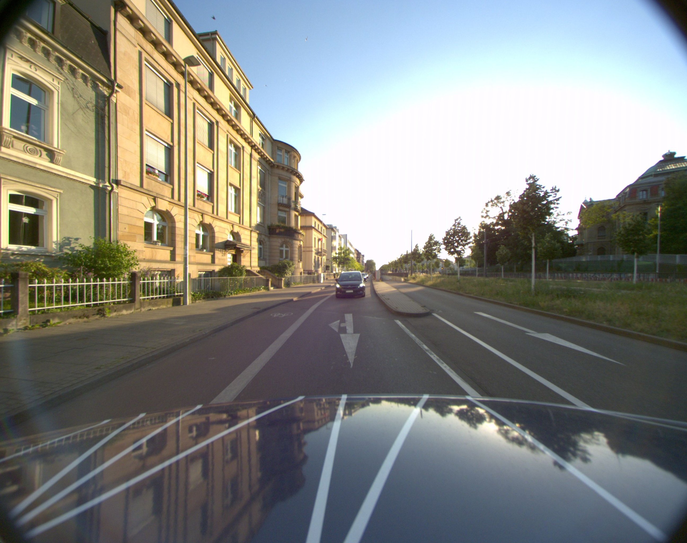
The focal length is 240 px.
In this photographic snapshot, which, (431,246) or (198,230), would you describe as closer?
(198,230)

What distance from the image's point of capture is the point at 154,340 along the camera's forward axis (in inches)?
222

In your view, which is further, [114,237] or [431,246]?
[431,246]

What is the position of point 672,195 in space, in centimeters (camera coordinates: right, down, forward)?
(5275, -1258, 3882)

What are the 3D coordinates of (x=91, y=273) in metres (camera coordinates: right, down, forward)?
(-9.73, -0.03, 9.28)

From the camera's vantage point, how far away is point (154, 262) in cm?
1279

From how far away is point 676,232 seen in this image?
121 ft

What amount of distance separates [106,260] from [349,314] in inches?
391

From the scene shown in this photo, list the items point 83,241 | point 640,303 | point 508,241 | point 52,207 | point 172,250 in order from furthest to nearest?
point 508,241 → point 172,250 → point 83,241 → point 52,207 → point 640,303

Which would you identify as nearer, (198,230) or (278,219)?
(198,230)

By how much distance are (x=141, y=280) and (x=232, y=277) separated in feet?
20.1

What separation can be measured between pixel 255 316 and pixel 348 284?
7.06 meters

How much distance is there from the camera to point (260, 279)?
18314mm

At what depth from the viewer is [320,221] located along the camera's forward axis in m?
51.1

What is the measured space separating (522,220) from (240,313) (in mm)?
13750

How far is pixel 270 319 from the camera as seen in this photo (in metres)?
8.82

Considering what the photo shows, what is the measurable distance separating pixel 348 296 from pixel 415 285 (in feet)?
45.5

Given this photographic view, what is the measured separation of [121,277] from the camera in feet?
32.2

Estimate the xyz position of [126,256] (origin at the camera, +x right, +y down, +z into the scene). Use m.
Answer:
(-9.10, -0.73, 10.08)

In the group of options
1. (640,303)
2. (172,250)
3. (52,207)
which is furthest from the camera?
(172,250)

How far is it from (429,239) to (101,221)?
30.4 meters

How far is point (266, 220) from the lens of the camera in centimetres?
2606

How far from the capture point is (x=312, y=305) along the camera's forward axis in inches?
482
